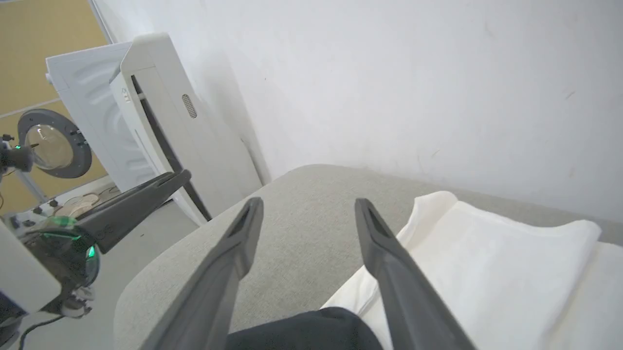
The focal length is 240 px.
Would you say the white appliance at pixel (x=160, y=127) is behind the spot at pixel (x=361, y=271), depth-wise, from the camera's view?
yep

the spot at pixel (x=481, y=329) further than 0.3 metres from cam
nope

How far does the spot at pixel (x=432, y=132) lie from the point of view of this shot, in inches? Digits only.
20.5

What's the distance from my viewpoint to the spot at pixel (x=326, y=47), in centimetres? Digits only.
58.6

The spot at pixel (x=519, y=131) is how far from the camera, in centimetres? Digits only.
40.9

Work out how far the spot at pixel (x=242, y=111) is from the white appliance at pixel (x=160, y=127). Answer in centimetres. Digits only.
35.2

